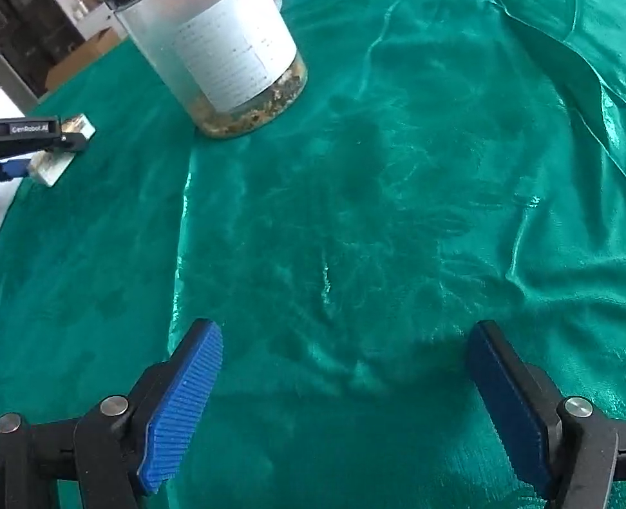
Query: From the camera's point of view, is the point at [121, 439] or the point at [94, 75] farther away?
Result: The point at [94, 75]
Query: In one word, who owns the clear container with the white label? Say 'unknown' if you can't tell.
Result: Unknown
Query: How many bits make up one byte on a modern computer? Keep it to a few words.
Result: Eight bits.
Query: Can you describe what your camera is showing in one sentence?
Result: My gripper's two blue-padded fingers are over a shiny, wrinkled green cover, with a labelled clear container at the top and part of another gripper holding a small object on the left.
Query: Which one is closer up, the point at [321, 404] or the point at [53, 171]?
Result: The point at [321, 404]
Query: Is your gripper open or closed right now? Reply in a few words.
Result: It's open.
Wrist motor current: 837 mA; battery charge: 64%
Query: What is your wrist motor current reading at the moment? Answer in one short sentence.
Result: My wrist motor current is 837 mA.
